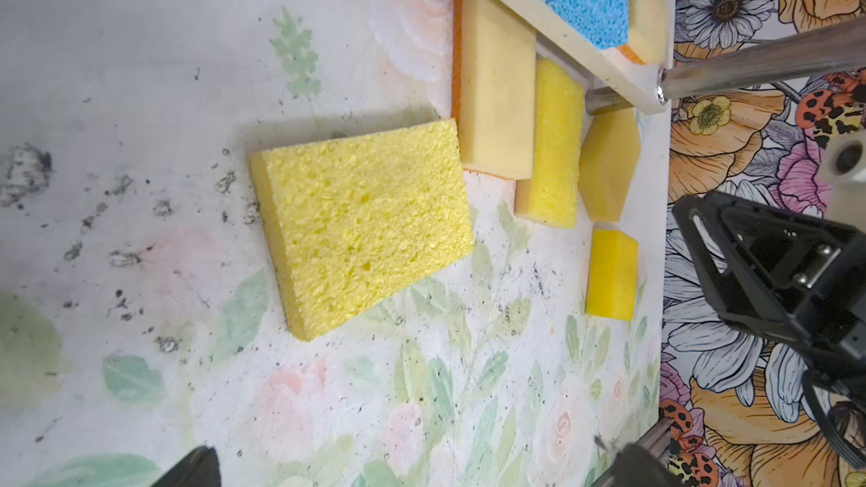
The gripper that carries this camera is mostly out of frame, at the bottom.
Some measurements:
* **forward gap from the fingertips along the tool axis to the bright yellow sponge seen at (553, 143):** 25 cm
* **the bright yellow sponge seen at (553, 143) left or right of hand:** right
